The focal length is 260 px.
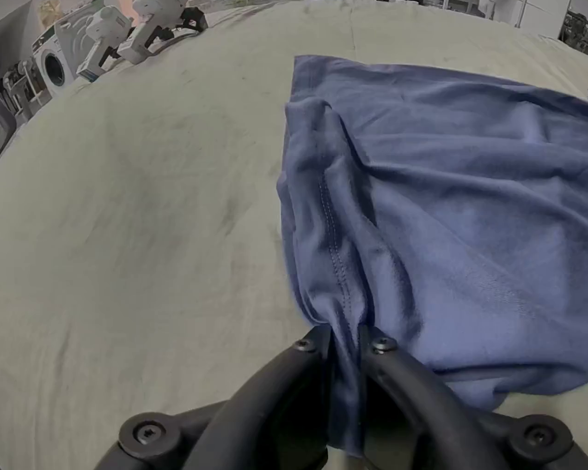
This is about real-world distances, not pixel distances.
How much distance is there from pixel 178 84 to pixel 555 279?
0.41 m

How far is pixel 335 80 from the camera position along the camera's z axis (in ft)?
0.70

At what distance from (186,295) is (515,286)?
16.1cm

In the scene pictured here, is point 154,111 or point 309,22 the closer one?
point 154,111

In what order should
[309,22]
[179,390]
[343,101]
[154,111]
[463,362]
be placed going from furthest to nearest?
[309,22] > [154,111] > [343,101] > [179,390] > [463,362]

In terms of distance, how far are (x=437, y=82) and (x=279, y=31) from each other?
12.40 inches

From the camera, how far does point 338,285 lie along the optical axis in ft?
0.36

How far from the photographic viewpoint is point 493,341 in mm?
81

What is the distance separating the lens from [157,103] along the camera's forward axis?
0.861 ft

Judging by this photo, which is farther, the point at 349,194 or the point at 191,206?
the point at 191,206

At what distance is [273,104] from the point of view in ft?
0.69

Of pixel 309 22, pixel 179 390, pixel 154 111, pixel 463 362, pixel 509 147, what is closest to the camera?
pixel 463 362

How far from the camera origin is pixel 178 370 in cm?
10.9

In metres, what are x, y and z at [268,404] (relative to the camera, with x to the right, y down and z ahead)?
(-0.009, 0.044, 0.061)

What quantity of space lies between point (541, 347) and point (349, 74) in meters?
0.26

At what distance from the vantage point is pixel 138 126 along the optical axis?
23.9 centimetres

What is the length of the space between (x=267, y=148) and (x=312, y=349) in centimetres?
13.7

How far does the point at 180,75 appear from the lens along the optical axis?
12.00 inches

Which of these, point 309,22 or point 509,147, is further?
point 309,22

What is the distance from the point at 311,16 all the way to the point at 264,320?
0.58m

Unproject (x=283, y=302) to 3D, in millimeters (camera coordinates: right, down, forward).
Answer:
(-5, 31, 118)

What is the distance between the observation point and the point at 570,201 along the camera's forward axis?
0.10m

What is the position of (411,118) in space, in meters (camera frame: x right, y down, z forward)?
(0.086, -0.089, 0.171)
